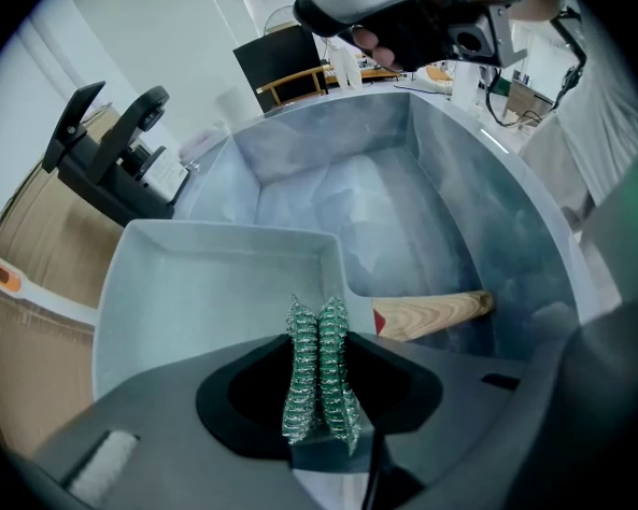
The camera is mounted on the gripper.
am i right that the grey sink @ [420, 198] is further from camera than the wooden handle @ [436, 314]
Yes.
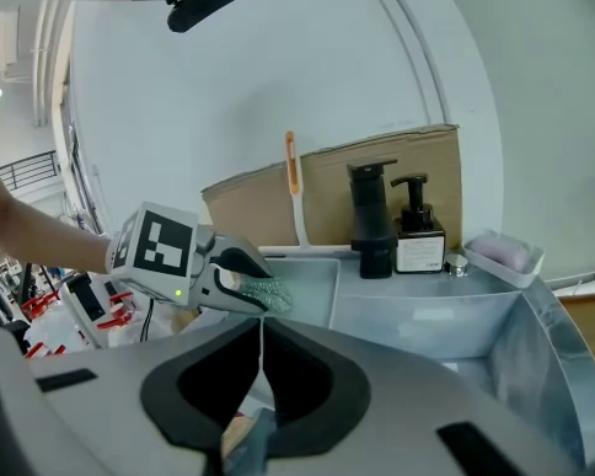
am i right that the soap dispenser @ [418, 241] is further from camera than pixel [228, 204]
No.
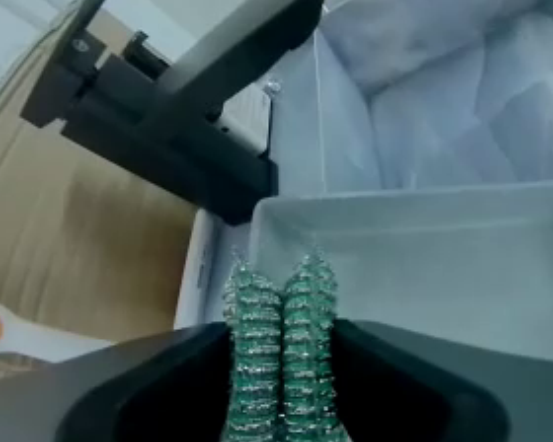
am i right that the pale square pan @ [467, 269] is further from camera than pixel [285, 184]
No.
